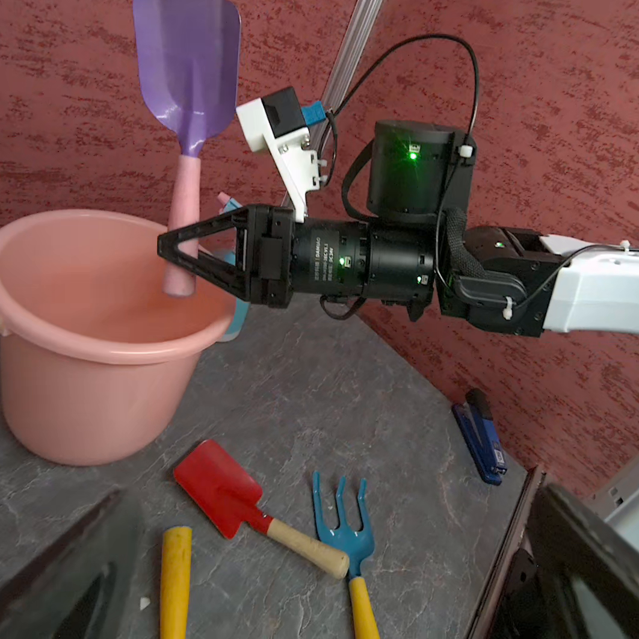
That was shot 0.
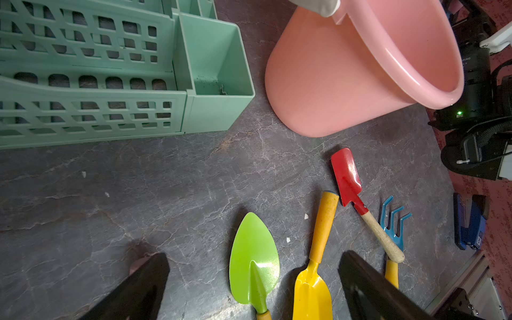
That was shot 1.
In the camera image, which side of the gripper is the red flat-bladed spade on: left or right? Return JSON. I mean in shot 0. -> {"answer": "left"}
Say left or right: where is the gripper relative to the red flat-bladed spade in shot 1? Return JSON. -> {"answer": "left"}
